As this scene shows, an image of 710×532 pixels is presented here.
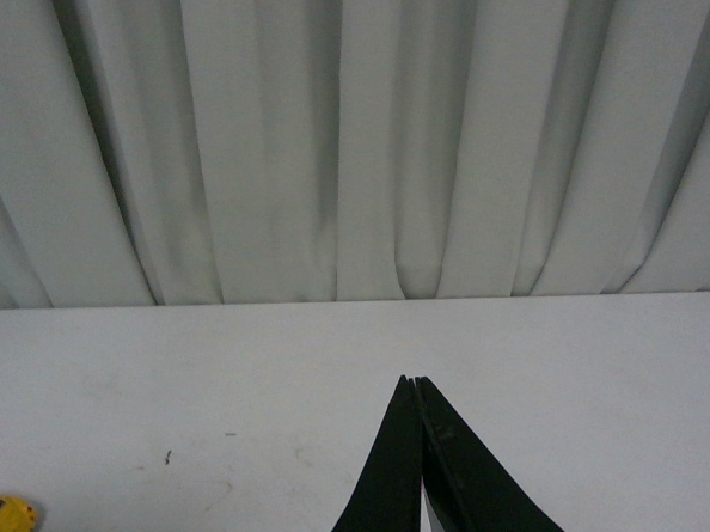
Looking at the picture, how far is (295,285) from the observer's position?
58.6 cm

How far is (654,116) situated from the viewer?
1.501 ft

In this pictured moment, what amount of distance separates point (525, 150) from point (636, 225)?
174 millimetres

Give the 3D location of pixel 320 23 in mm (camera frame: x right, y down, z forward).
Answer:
(-30, -217, 430)

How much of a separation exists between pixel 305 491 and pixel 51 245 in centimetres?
39.9

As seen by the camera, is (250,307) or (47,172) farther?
(250,307)

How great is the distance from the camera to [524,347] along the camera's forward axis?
52.7cm

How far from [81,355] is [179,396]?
13.9 centimetres

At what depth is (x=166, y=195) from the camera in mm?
515

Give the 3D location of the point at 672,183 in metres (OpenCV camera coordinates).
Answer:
(0.349, -0.091, 0.520)

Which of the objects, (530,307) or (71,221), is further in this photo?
(530,307)

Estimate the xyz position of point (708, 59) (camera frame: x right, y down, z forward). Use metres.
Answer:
(0.334, -0.196, 0.451)

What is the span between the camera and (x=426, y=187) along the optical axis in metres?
0.520

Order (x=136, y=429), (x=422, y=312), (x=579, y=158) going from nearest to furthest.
(x=136, y=429), (x=579, y=158), (x=422, y=312)

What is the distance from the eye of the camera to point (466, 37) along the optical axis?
44.5 centimetres

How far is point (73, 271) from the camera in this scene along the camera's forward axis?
559 mm

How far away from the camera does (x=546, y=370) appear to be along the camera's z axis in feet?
1.628

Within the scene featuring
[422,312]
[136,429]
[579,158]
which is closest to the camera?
[136,429]

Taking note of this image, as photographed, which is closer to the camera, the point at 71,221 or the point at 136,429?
the point at 136,429

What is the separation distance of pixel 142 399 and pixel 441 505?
0.452 meters

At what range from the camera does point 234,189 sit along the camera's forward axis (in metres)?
0.501

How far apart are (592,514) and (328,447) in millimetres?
215

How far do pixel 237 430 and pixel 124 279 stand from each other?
0.259m
